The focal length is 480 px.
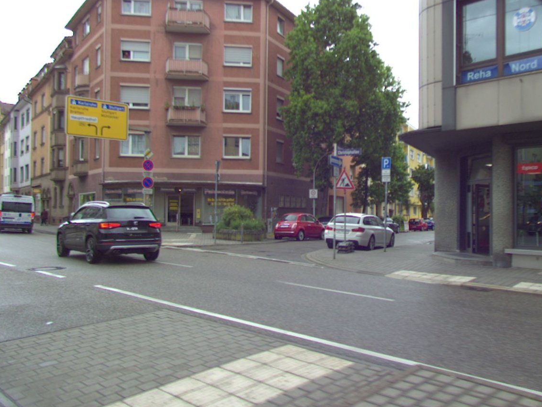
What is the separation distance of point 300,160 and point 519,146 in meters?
22.6

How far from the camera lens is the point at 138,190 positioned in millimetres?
30871

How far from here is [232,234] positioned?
24.1m

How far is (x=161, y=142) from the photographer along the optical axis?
111 ft

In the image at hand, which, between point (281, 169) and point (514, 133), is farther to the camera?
point (281, 169)

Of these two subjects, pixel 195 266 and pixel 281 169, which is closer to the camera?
pixel 195 266

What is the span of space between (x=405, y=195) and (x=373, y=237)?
3259 centimetres

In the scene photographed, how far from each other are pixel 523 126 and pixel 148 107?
28.0 metres

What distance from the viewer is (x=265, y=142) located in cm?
3439

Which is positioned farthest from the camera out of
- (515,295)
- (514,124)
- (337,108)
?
(337,108)

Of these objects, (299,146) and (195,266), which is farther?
(299,146)

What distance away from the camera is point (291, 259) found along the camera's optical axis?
17670 mm

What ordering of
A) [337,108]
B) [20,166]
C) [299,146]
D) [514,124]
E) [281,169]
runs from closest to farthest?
[514,124], [337,108], [299,146], [281,169], [20,166]

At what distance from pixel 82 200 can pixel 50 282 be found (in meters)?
28.3

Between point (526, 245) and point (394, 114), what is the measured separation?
2250 cm

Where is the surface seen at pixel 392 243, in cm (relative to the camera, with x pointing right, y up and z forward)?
(548, -173, 2102)

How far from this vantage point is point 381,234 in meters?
19.6

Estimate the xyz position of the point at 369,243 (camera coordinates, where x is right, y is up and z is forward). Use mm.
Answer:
(3845, -1518, 18210)

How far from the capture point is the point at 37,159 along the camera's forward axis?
53686 millimetres

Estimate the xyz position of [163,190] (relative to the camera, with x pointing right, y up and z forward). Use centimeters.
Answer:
(-662, 80, 3061)

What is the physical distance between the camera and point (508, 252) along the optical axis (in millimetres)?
11592

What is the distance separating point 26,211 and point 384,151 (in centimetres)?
2471

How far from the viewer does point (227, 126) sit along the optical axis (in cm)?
3410
